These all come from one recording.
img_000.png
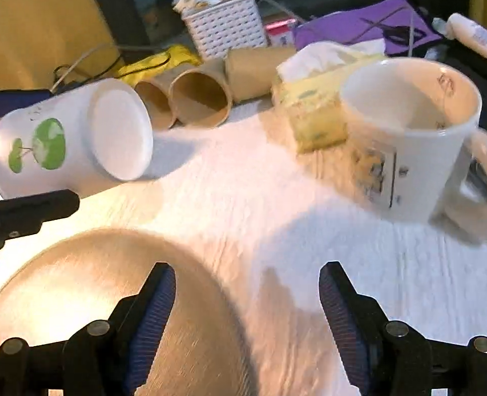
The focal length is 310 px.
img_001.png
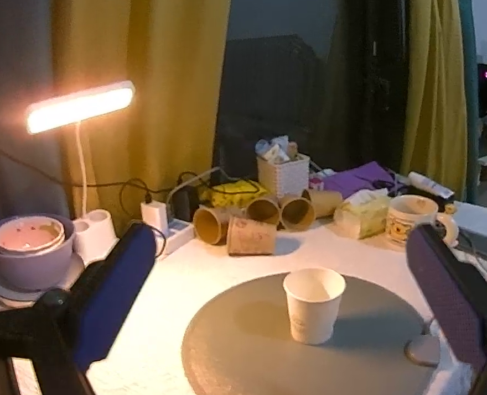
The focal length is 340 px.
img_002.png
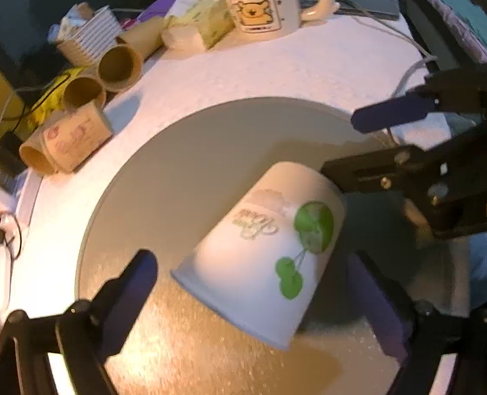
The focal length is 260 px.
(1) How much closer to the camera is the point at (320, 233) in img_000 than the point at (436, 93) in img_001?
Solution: 0.919 m
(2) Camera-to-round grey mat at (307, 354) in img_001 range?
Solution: about 0.376 m
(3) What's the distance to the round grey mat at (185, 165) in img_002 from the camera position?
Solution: about 0.226 m
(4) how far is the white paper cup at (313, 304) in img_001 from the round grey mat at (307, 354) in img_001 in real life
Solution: about 0.076 m
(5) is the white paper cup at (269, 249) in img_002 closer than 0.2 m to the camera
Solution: yes
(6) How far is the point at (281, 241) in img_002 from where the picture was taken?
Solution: about 0.107 m
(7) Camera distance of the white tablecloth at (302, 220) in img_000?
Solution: about 0.229 m
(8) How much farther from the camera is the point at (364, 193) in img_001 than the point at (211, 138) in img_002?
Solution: 0.442 m
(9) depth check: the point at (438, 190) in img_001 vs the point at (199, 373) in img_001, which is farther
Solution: the point at (438, 190) in img_001
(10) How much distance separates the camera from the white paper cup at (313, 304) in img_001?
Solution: about 0.356 m
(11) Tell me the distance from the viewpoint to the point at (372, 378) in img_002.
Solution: about 0.110 m
